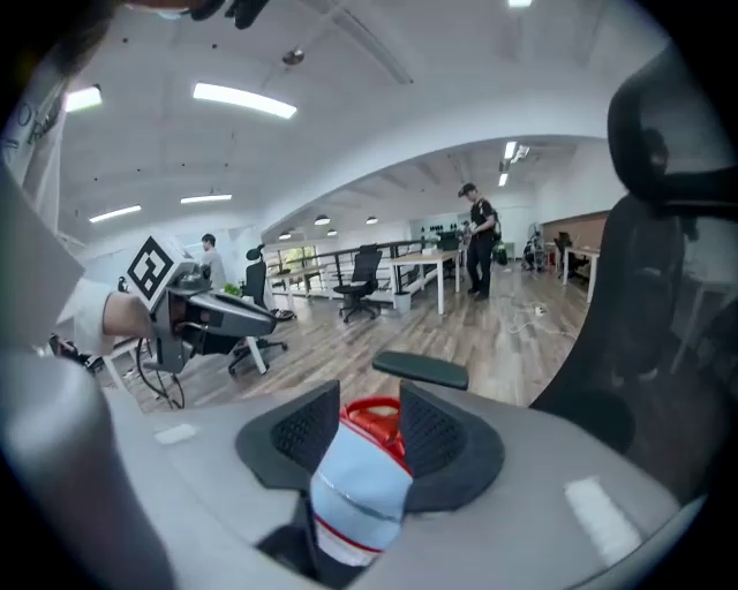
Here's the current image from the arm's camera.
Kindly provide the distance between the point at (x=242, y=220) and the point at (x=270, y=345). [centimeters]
487.4 centimeters.
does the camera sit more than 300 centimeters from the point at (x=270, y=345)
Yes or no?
No.
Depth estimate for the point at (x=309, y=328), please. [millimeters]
2457 millimeters.
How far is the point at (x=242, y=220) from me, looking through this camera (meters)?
4.645 meters.
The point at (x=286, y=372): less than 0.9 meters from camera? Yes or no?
No.
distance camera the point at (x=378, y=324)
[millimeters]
2297 millimeters.
